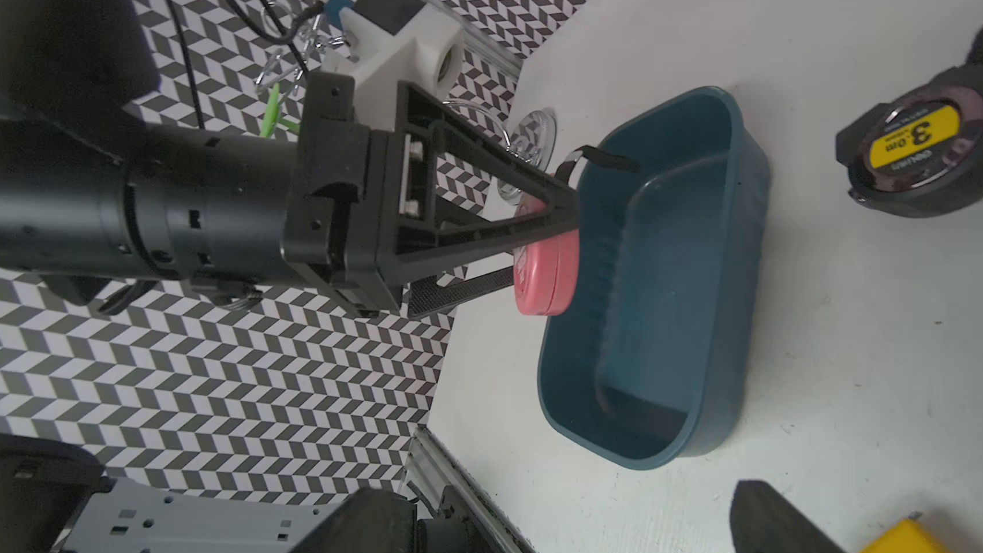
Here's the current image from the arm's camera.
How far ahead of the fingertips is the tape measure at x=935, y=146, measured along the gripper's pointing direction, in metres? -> Roughly 0.12m
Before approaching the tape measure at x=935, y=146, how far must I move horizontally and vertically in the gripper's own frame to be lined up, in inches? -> 7in to the right / 2in up
